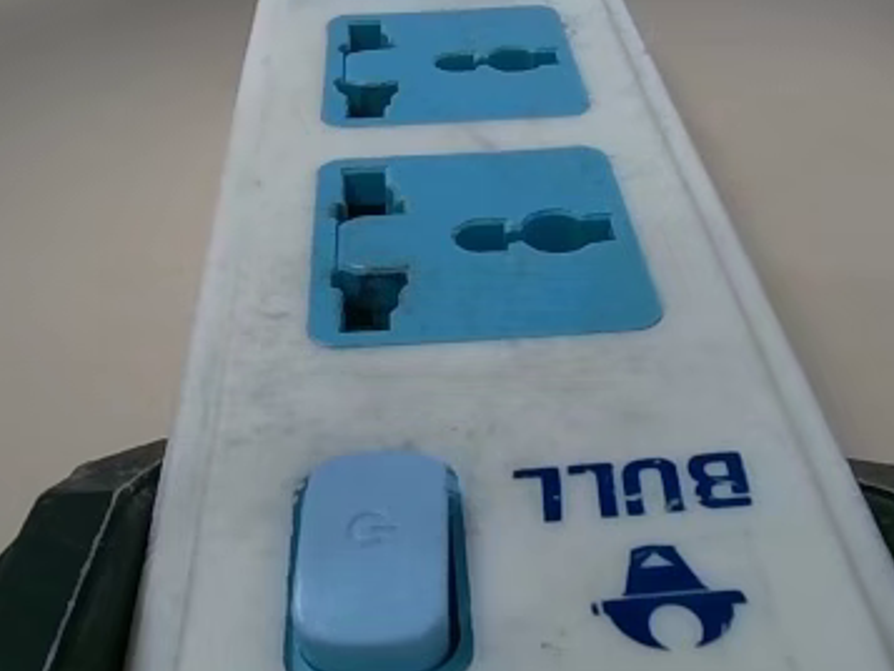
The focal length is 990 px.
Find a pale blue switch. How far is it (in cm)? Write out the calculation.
Location: (374, 512)
Opposite edges: (294, 565), (449, 565)
Apparent span = 449 - 294 = 155 px
Physical span ≈ 1.0 cm
Depth = focal length × physical span / apparent span = 990 × 1.0 / 155 = 6.4 cm
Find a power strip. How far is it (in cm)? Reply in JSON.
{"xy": [529, 607], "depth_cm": 6.7}
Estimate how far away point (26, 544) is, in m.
0.071
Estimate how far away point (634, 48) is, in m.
0.134
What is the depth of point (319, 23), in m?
0.141
